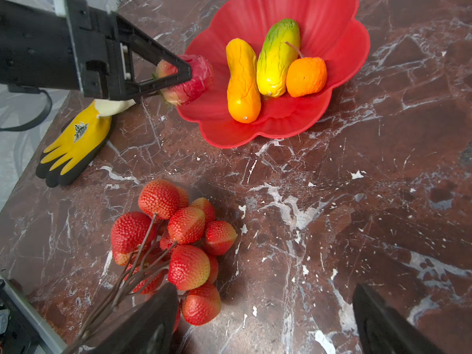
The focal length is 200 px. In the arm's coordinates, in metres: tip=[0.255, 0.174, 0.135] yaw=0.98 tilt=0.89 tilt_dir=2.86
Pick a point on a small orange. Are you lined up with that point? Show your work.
Small orange: pixel (306, 75)
Going straight down, the gripper lands at: (304, 273)
Offset right in the picture: about 0.025 m
Offset up in the picture: about 0.196 m
Picture right, in the arm's axes = (cos(yaw), sin(yaw)) = (cos(0.98), sin(0.98)) = (0.557, 0.830)
Picture up, in the arm's axes = (-sin(yaw), cos(yaw)) = (-0.830, 0.557)
Move = offset right * picture right + offset up * picture up = 0.025 * (0.557, 0.830) + 0.196 * (-0.830, 0.557) = (-0.149, 0.130) m
Target = tip + move = (0.255, 0.174) + (-0.149, 0.130) = (0.106, 0.304) m
Distance to move = sqrt((-0.149)^2 + 0.130^2) = 0.198 m
Lined up (within 0.02 m)? 0.198 >= 0.02, so no
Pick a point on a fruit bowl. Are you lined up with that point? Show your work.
Fruit bowl: pixel (334, 36)
Going straight down, the gripper lands at: (304, 273)
Offset right in the picture: about 0.062 m
Offset up in the picture: about 0.261 m
Picture right, in the arm's axes = (cos(yaw), sin(yaw)) = (cos(0.98), sin(0.98)) = (0.557, 0.830)
Picture up, in the arm's axes = (-sin(yaw), cos(yaw)) = (-0.830, 0.557)
Move = offset right * picture right + offset up * picture up = 0.062 * (0.557, 0.830) + 0.261 * (-0.830, 0.557) = (-0.182, 0.197) m
Target = tip + move = (0.255, 0.174) + (-0.182, 0.197) = (0.073, 0.371) m
Distance to move = sqrt((-0.182)^2 + 0.197^2) = 0.268 m
Lined up (within 0.02 m)? 0.268 >= 0.02, so no
